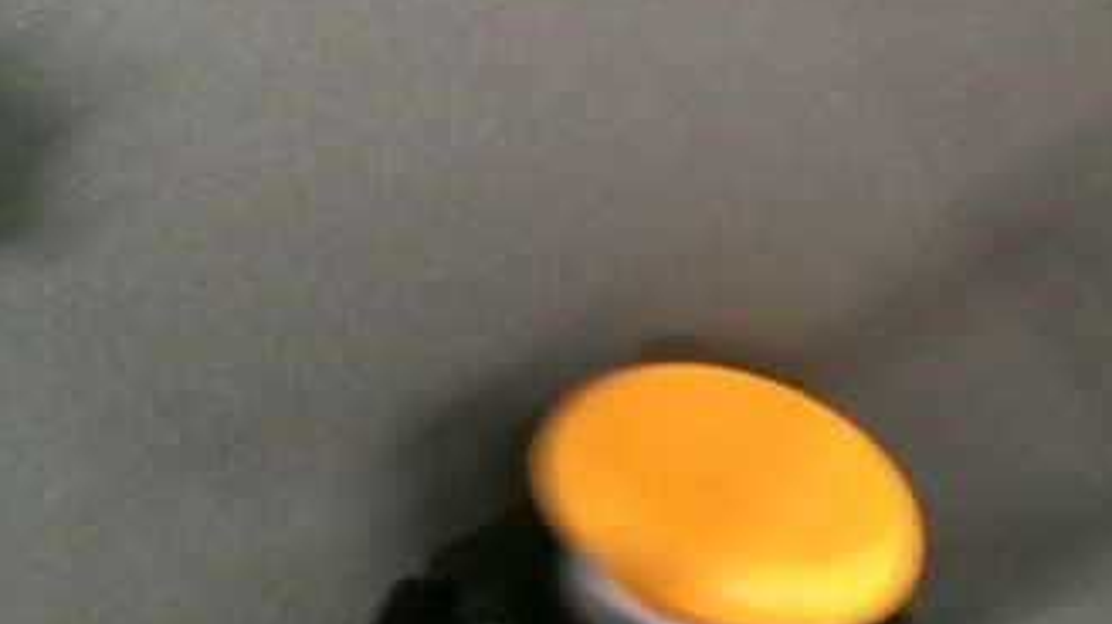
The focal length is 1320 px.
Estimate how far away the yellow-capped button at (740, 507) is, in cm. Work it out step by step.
Actual size ≈ 4.0 cm
Edge pixels: (555, 415), (910, 592)
Apparent size = √((910 - 555)² + (592 - 415)²) = 397 px
Depth = focal length × actual size / apparent size = 1320 × 4.0 / 397 = 13.3 cm
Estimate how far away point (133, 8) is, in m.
0.131
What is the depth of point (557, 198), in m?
0.143
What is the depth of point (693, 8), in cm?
13.8
